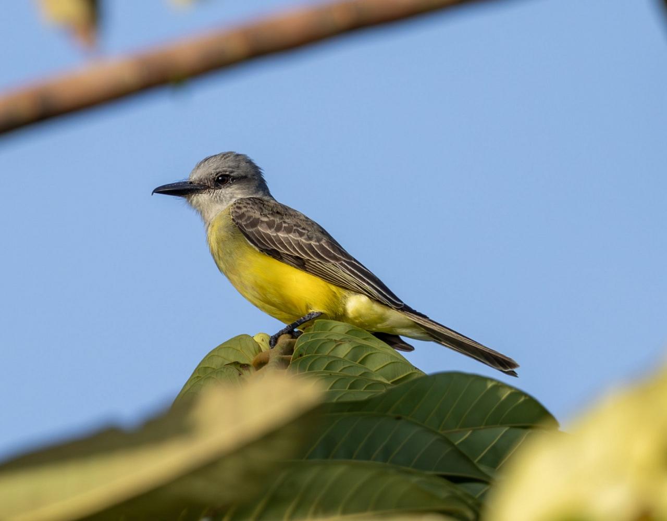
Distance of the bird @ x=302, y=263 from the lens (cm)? Roughly 63.3 cm.
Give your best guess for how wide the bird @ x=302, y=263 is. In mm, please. Roughly 63 mm.
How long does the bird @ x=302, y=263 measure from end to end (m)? Roughly 0.200 m.
